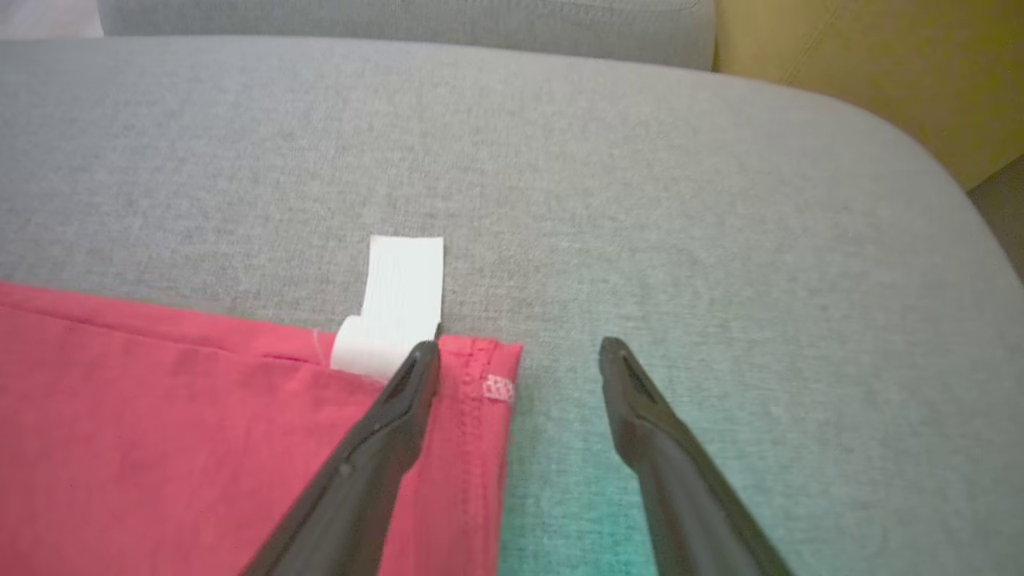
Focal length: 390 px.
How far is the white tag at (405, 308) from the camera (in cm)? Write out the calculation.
True size ≈ 2.7 cm
Endpoints: (364, 296), (439, 319)
Size in the image = √((439 − 364)² + (319 − 296)²) = 78 px
Depth = focal length × true size / size in the image = 390 × 2.7 / 78 = 13.5 cm
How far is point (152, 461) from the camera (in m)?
0.102
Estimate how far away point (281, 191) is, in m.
0.149
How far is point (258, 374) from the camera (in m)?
0.113
